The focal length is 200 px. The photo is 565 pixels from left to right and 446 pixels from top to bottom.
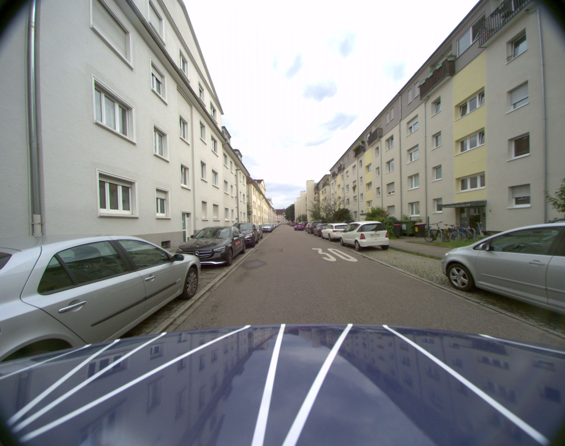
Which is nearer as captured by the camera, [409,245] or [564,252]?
[564,252]

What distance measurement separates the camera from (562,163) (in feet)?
30.1

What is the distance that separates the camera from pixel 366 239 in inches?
403

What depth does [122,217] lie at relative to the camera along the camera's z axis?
7837 mm

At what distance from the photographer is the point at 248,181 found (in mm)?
41599

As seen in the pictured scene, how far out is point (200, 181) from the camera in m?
14.8

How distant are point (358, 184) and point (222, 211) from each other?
2395 centimetres

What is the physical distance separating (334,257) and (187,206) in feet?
32.3

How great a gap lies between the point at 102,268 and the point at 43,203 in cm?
509

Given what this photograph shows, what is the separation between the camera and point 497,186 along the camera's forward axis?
12.0 m

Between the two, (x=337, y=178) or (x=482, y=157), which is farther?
(x=337, y=178)

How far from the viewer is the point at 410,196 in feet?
66.1

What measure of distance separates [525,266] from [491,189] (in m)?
13.1

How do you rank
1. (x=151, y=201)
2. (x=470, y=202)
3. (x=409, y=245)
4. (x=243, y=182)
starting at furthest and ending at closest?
(x=243, y=182)
(x=470, y=202)
(x=409, y=245)
(x=151, y=201)

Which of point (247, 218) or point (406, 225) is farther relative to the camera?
point (247, 218)

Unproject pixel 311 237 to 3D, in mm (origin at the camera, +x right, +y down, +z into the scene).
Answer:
(2997, 1373, 21316)

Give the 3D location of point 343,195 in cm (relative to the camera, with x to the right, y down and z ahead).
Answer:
(1280, -625, 4243)

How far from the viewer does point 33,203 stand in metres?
4.96

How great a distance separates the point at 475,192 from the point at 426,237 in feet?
17.5

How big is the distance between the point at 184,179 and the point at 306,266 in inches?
419

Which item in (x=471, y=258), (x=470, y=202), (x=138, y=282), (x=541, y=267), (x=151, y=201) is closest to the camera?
(x=138, y=282)

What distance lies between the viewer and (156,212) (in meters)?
10.0

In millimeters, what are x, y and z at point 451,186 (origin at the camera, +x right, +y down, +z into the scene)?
(12907, -2990, 15270)
